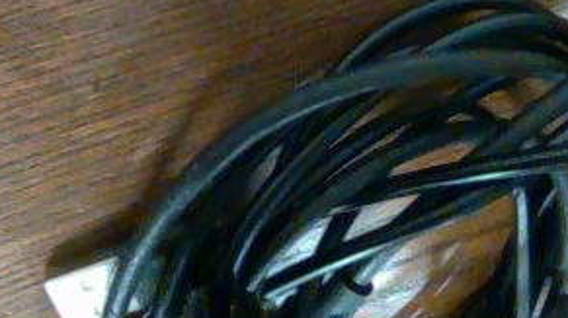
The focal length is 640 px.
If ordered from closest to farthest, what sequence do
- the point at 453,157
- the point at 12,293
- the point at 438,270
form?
the point at 12,293 < the point at 453,157 < the point at 438,270

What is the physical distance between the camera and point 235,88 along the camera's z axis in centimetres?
10.0

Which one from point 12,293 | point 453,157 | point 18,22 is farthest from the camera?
point 453,157

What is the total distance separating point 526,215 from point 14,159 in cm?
10.0

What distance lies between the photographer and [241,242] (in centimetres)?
10.5

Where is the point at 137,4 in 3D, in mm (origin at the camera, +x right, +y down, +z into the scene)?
(-21, -22, 86)

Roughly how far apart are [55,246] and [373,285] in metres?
0.07

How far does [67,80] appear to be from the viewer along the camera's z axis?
0.09 m

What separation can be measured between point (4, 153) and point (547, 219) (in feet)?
0.36

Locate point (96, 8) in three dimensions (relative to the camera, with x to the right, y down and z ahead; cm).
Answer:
(-2.6, -2.1, 8.4)

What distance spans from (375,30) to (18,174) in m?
0.06

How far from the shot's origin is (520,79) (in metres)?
0.12

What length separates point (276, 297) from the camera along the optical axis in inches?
4.55

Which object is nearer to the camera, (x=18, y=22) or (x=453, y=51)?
(x=18, y=22)

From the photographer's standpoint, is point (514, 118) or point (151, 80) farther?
point (514, 118)

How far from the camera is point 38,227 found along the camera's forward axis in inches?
3.86

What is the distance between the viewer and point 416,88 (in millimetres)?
112

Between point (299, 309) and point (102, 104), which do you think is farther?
point (299, 309)

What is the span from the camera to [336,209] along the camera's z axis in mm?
111

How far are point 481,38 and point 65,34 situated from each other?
7.0cm

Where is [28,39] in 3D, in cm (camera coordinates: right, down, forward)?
(-3.5, -1.6, 8.2)

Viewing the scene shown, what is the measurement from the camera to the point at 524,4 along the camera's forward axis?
114 mm
